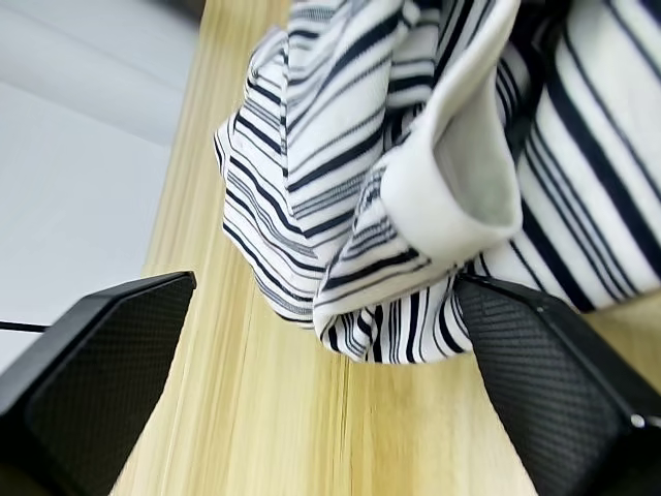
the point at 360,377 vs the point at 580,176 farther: The point at 360,377.
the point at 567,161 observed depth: 7.0cm.
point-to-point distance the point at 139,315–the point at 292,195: 5.2cm.
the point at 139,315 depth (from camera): 7.1cm.
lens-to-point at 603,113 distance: 6.3cm.
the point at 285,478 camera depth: 16.0cm.
